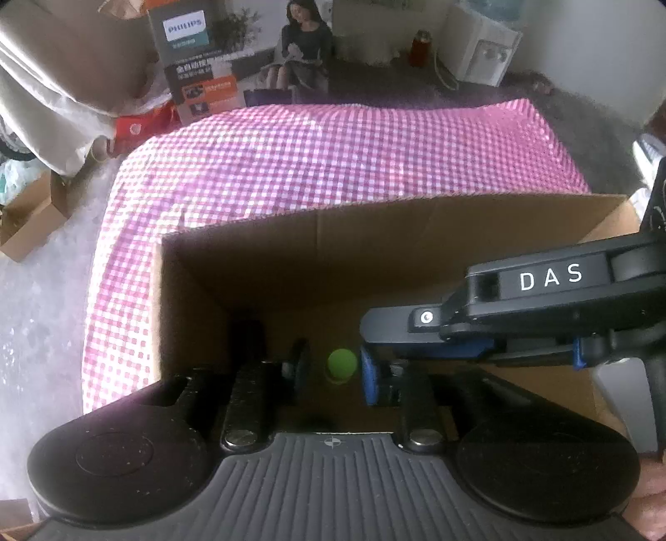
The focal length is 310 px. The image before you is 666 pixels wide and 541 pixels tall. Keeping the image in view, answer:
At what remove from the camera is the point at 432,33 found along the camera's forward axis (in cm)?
103.4

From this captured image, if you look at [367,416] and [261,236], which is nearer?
[261,236]

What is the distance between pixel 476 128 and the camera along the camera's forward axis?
0.982 feet

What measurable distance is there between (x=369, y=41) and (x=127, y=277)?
1356 millimetres

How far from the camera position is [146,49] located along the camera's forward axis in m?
0.805

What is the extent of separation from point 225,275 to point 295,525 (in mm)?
131

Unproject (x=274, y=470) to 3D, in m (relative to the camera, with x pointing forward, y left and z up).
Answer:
(0.051, 0.012, -0.038)

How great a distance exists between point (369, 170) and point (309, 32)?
1.906 feet

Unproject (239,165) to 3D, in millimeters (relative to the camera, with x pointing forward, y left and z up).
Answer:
(267, 87, 100)

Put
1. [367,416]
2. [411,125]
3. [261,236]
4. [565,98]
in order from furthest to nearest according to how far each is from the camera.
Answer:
[565,98] > [411,125] > [367,416] > [261,236]

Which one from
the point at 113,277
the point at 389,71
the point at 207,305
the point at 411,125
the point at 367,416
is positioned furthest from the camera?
the point at 389,71

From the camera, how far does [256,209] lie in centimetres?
25.0

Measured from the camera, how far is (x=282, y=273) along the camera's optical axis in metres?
0.165

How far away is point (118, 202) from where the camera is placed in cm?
24.3

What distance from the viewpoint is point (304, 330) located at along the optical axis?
20.6 cm

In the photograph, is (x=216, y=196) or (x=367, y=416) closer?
(x=367, y=416)

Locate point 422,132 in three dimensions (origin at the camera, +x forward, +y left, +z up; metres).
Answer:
(0.290, -0.090, 0.145)

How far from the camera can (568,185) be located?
286 mm

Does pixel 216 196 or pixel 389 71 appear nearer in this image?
pixel 216 196

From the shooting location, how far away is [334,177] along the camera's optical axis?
0.267 metres

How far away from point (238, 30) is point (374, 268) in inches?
27.28

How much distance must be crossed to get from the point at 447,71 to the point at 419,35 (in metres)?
0.214
